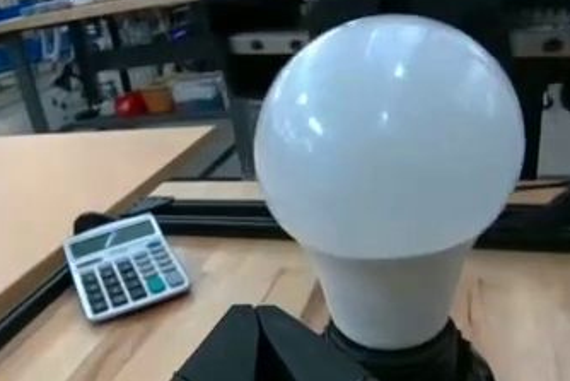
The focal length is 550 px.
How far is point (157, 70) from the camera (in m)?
3.472
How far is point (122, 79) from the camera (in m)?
3.488
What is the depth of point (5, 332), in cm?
59.2
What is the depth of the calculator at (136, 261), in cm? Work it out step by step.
Physical span ≈ 11.8 cm
Edges: (76, 282), (171, 250)
Apparent span = √((171 − 76)² + (282 − 250)²) = 100 px
Depth = focal length × physical span / apparent span = 550 × 11.8 / 100 = 64.9 cm
